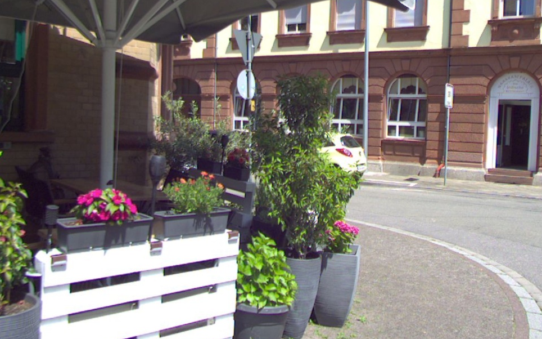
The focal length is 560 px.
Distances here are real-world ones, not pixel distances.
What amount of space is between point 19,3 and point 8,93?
1251mm

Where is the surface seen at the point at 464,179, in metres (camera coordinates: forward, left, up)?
(17.88, -6.19, -0.30)

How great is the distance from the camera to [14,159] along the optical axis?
19.4 feet

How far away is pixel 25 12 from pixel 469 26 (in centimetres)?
1557

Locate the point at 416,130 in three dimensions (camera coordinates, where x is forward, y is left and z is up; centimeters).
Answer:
(1971, -516, 132)

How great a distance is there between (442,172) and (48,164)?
49.7 feet

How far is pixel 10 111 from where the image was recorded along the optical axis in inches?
224

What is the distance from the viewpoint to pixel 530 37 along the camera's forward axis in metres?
17.1

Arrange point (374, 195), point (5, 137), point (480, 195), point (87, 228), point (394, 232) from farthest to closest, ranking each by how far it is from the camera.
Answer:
point (480, 195)
point (374, 195)
point (394, 232)
point (5, 137)
point (87, 228)

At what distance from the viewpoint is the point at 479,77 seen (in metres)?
18.0

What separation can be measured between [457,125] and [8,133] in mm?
15576

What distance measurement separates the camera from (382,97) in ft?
65.7

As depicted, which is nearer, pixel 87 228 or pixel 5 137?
pixel 87 228

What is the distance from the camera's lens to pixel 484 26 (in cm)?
1783

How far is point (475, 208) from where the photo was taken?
11576 millimetres

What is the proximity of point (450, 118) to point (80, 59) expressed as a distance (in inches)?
583

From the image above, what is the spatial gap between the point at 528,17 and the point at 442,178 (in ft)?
18.5

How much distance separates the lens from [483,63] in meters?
17.9

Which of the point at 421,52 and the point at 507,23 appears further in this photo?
the point at 421,52

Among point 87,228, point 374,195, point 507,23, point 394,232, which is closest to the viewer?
point 87,228

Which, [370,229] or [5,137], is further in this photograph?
[370,229]

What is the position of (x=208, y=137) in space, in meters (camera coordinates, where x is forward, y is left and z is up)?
(7.44, 0.83, 0.41)

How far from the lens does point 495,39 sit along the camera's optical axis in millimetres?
17647
